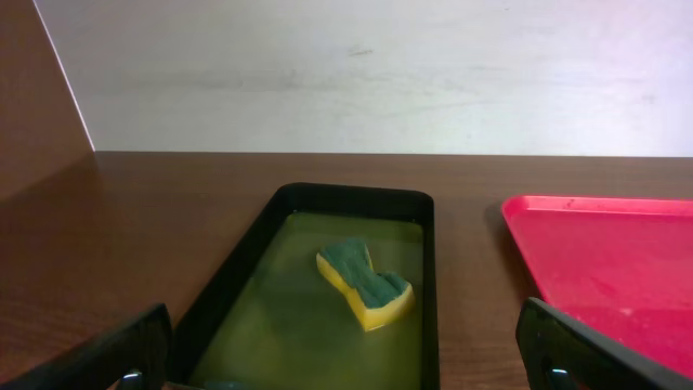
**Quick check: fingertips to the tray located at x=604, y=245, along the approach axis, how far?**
248 mm from the fingertips.

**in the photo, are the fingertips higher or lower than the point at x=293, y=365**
The fingertips are higher in the photo.

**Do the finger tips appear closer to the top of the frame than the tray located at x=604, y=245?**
No.

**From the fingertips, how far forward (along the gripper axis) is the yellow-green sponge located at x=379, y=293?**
164 mm or so.

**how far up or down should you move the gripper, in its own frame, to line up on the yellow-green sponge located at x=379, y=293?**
It's 135 mm down in the gripper's frame.

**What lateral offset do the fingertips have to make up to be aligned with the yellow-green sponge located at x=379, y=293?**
Approximately 28 mm right.

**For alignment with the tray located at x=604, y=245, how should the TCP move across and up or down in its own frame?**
It's 282 mm right and 144 mm down in the gripper's frame.

